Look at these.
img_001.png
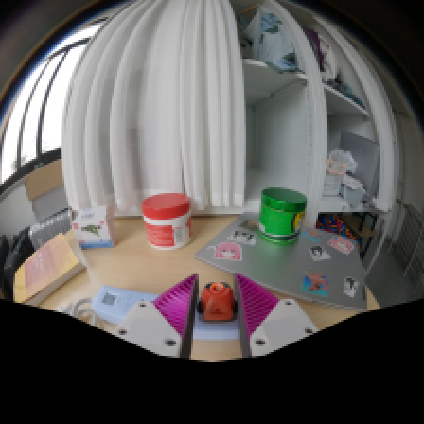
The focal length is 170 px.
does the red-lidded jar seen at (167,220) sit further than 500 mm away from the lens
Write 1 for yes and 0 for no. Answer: 0
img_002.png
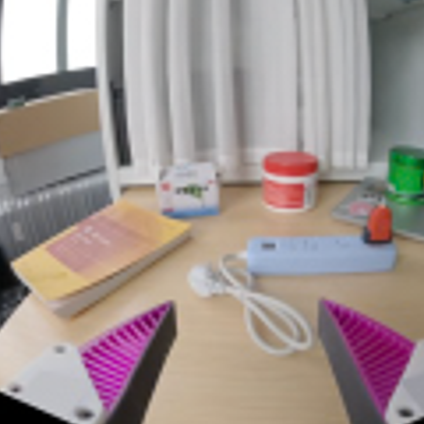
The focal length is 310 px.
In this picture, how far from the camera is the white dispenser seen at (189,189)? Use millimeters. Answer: 509 mm.
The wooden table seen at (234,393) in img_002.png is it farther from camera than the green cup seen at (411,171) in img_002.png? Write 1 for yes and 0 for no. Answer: 0
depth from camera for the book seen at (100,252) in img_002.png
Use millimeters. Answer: 390 mm.
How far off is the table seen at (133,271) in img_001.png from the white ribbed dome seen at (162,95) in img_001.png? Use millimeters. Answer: 374 mm.
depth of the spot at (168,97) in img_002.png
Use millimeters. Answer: 529 mm.
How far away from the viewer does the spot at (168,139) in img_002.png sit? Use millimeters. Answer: 554 mm.
